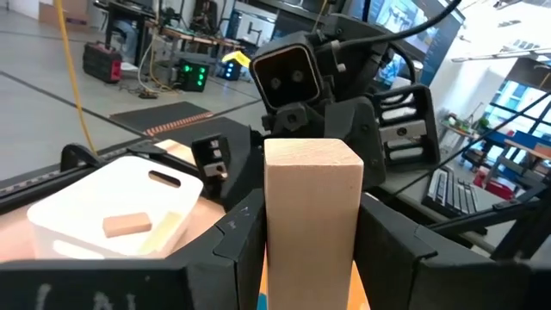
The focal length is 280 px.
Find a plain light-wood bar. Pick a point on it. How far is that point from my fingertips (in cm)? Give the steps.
Where the fingertips would meet: at (303, 206), depth ≈ 11.0 cm
Plain light-wood bar: at (312, 219), depth ≈ 8.9 cm
Forward = object depth - fingertip depth = 8.9 - 11.0 = -2.1 cm
Right of the fingertips ≈ 0.1 cm
Down from the fingertips ≈ 0.0 cm
Straight-line distance = √(forward² + right² + down²) = √((-2.1)² + 0.1² + 0.0²) = 2.1 cm
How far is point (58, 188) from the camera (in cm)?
43.0
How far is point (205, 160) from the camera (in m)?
0.242
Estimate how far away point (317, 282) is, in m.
0.095
